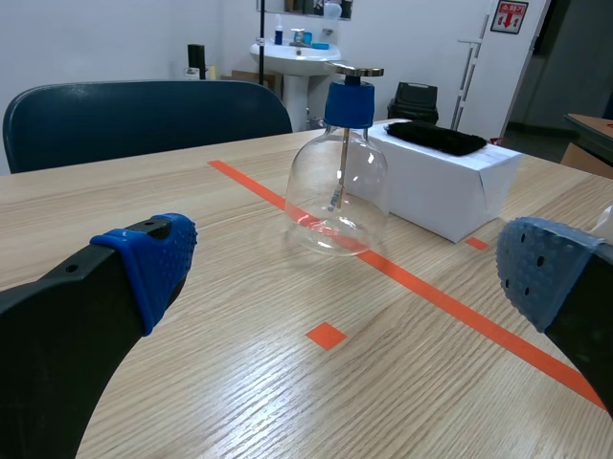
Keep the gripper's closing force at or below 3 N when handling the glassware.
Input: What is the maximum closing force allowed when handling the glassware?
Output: The maximum closing force allowed is 3 N.
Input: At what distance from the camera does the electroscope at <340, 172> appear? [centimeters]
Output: 29.6
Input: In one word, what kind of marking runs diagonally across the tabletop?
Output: Stripe
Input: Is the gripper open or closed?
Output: Wide open
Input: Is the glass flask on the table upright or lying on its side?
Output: Upright
